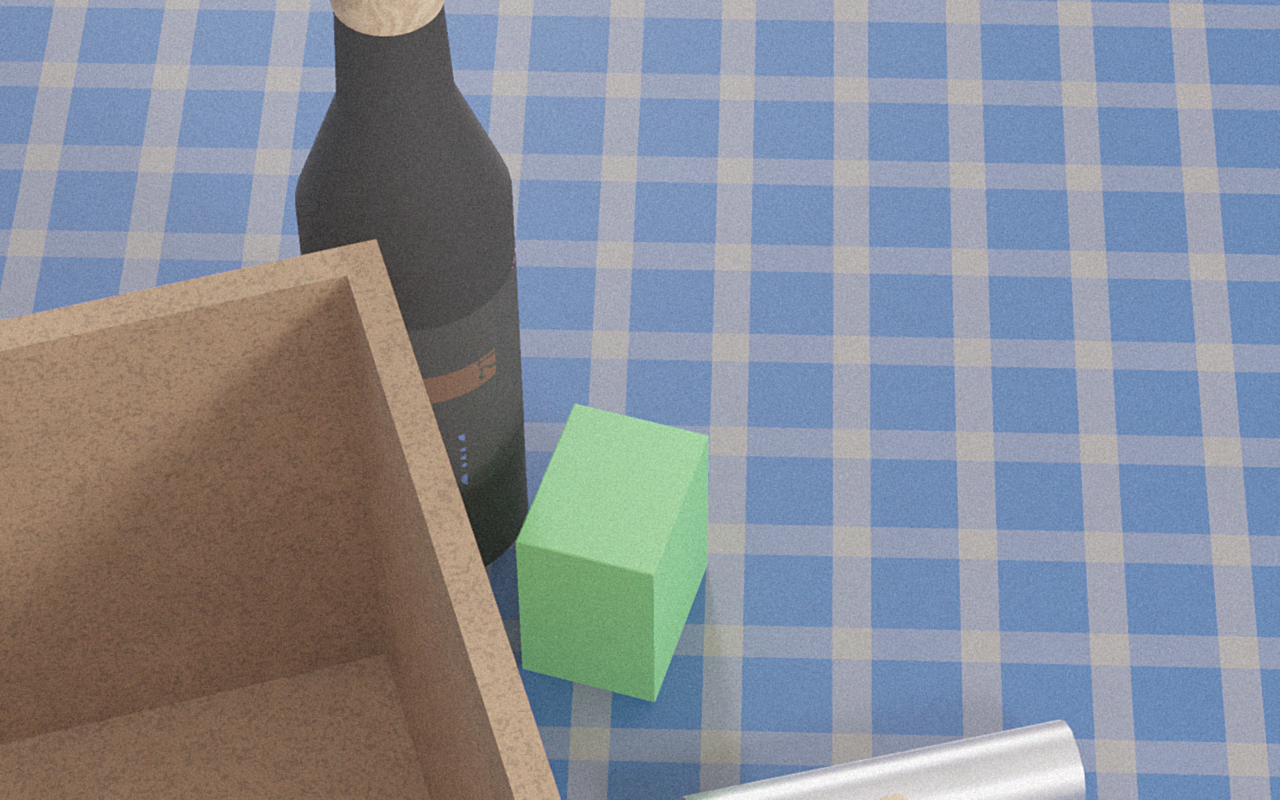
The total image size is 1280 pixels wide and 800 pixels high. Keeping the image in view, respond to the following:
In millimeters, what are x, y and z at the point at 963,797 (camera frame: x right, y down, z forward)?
(90, 110, 1057)

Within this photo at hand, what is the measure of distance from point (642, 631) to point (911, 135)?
0.802 ft

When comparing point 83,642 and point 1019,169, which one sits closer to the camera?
point 83,642

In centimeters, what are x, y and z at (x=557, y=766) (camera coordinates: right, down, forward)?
(-2.4, 10.5, 109.2)

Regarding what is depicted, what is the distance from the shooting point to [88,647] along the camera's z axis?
3.518 feet

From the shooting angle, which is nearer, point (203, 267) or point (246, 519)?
point (246, 519)

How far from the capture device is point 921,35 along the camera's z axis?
1279mm

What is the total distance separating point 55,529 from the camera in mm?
1029

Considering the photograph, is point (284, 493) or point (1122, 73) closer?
point (284, 493)

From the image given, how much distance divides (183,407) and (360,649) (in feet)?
0.429

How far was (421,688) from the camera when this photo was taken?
1035 millimetres

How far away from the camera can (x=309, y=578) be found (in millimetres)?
1077

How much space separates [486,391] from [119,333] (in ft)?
0.448

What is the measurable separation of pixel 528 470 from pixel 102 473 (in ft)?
0.594

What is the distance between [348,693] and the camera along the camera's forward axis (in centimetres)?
110.5

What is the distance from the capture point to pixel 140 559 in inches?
41.31

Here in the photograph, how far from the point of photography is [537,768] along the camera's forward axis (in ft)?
2.911
